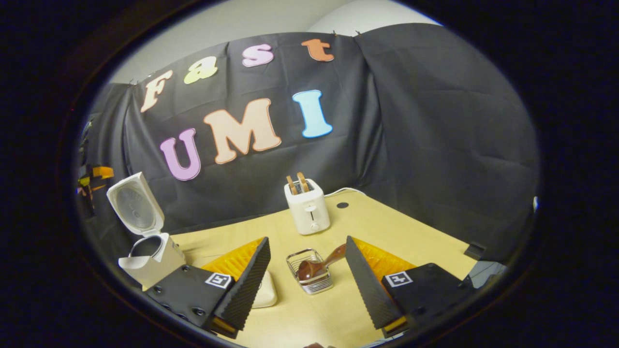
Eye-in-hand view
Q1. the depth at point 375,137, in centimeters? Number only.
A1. 90.8

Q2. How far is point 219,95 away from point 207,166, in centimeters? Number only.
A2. 44.0

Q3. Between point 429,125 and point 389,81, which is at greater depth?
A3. point 389,81

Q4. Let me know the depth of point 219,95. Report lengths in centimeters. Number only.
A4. 61.7

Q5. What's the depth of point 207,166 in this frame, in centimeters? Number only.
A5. 69.4

